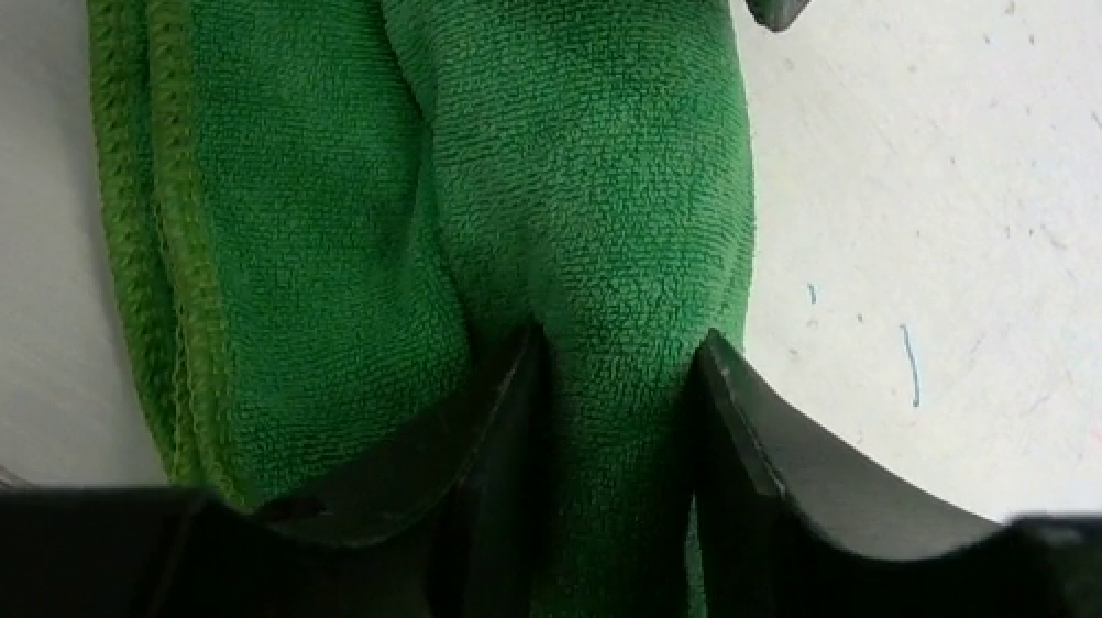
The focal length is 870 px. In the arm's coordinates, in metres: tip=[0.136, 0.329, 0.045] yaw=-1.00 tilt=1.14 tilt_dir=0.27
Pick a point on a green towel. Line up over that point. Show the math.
Green towel: at (344, 146)
Where the gripper would land: (616, 350)
Offset right in the image ~ -0.041 m
Offset up in the image ~ 0.037 m
Image right, in the arm's axes = (cos(yaw), sin(yaw)) = (cos(-1.00), sin(-1.00)) = (0.540, -0.841)
Image up, in the arm's axes = (-sin(yaw), cos(yaw)) = (0.841, 0.540)
Move = offset right * image right + offset up * image up = -0.041 * (0.540, -0.841) + 0.037 * (0.841, 0.540) = (0.009, 0.054) m
Goal = tip + move = (0.136, 0.329) + (0.009, 0.054) = (0.145, 0.383) m
Distance to move = sqrt(0.009**2 + 0.054**2) = 0.055 m
Lined up already (within 0.02 m)? 0.055 >= 0.02, so no
